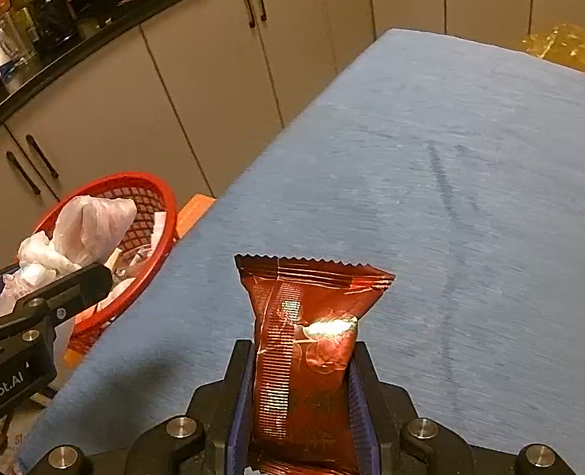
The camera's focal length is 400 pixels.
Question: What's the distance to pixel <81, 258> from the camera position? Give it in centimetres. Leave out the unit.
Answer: 18.0

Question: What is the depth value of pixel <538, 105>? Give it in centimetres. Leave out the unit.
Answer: 37.3

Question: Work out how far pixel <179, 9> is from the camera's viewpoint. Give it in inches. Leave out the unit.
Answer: 34.2

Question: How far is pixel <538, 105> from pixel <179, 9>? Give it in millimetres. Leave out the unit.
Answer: 881

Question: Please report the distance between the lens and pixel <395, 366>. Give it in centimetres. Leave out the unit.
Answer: 23.2

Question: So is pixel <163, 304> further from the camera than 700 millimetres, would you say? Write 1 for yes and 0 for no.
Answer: 0

